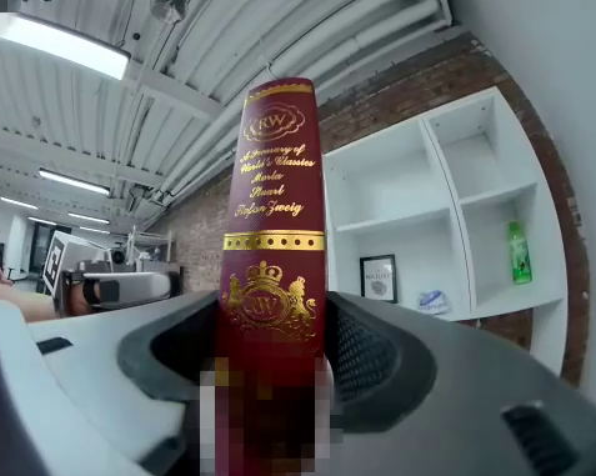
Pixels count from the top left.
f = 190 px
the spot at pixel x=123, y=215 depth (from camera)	12.1 feet
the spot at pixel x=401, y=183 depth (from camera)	2.6 feet
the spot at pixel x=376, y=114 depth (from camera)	3.0 feet
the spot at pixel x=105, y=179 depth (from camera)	7.3 feet
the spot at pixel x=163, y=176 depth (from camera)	8.5 feet
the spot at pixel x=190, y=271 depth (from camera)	7.3 feet
